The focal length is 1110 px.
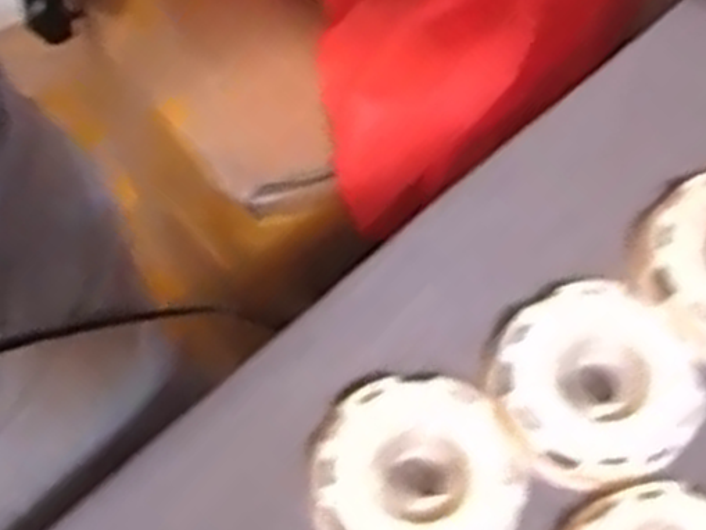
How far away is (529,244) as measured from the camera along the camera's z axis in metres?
0.407

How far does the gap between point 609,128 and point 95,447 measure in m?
0.249

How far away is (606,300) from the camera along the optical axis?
0.377m

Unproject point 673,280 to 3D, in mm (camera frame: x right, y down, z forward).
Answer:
(108, 6, 388)

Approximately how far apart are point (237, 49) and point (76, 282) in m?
0.407

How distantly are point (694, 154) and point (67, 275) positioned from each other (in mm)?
261

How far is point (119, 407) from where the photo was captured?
1.609 feet

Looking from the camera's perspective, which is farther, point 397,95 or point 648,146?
point 397,95

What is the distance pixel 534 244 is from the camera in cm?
40.6

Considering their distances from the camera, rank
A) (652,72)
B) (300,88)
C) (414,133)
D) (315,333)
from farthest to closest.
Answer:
1. (300,88)
2. (414,133)
3. (652,72)
4. (315,333)

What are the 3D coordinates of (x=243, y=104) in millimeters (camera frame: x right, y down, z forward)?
(-82, -119, 837)

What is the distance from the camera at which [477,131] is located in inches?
27.98

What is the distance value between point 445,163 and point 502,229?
0.321m

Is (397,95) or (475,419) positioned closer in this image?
(475,419)

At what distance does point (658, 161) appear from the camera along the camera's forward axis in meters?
0.426

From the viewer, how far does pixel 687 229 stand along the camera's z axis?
39.2 centimetres

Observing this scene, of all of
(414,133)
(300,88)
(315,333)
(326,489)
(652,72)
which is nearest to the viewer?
(326,489)

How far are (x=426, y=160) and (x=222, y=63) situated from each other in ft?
0.651

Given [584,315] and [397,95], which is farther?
[397,95]

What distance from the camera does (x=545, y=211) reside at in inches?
16.22

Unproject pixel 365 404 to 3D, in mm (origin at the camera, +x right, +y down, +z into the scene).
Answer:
(4, 45, 358)

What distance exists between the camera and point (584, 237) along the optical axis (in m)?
0.403

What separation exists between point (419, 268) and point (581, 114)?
0.293 ft
